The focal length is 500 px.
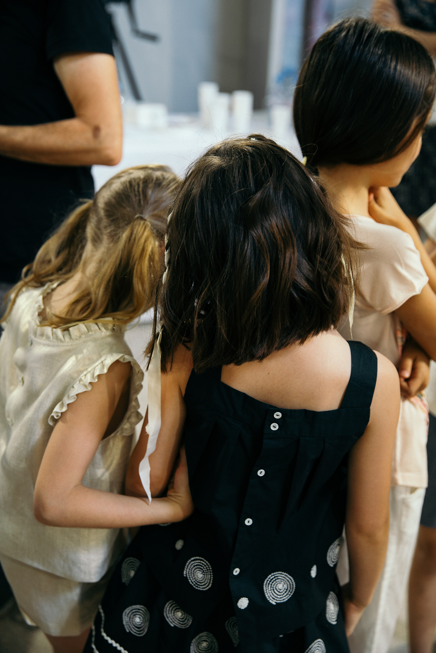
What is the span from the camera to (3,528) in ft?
3.03

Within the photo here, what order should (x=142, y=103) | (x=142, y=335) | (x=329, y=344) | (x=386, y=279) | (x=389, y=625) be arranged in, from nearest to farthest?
(x=329, y=344) < (x=386, y=279) < (x=389, y=625) < (x=142, y=335) < (x=142, y=103)

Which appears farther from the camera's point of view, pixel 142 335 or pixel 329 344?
pixel 142 335

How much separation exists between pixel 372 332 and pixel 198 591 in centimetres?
50

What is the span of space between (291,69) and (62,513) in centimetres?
350

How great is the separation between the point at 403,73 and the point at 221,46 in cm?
349

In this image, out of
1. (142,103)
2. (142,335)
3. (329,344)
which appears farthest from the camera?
(142,103)

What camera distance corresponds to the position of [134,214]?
33.9 inches

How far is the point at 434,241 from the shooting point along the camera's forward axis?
1.06 m

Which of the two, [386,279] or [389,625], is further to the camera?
[389,625]

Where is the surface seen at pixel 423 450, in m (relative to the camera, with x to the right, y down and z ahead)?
(0.36, 0.21, 0.87)

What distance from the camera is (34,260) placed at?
1.11 metres

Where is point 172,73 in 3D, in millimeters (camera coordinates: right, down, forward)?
(-331, -1844, 3668)

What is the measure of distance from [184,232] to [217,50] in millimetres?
3726

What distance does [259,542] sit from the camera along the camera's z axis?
2.38 feet

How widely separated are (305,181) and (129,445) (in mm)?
557

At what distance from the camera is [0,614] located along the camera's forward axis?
1.31m

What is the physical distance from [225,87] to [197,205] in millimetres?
3821

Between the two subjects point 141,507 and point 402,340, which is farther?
point 402,340

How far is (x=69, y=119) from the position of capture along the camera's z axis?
1.24 m

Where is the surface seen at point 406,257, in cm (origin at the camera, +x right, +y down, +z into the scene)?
(29, -11, 77)

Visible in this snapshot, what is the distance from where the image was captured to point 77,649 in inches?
40.3

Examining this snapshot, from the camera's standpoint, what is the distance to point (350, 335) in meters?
0.84
